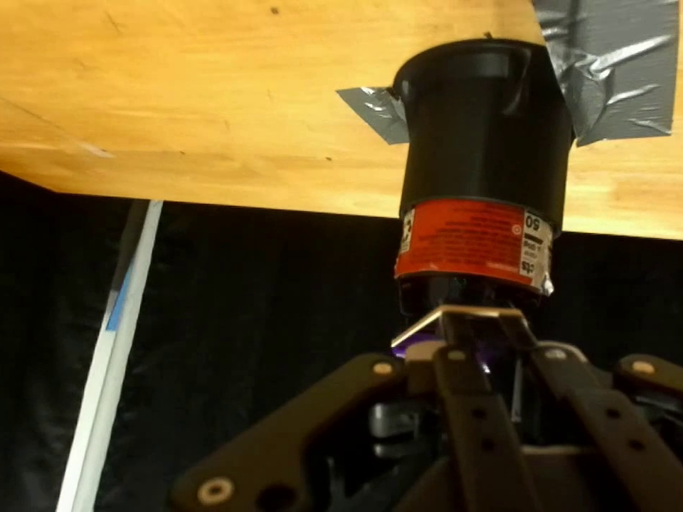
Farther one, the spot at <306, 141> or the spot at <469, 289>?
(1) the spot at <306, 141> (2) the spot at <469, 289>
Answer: 1
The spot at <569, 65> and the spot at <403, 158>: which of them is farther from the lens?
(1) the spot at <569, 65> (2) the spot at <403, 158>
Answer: 2
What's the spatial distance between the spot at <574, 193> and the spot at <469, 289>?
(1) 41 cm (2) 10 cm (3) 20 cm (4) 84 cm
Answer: 3
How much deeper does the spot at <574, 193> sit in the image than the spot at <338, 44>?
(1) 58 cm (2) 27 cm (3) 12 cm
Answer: 3
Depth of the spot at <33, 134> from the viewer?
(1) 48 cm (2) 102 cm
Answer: 1
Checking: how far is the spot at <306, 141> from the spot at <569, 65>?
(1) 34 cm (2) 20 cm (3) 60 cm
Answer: 2
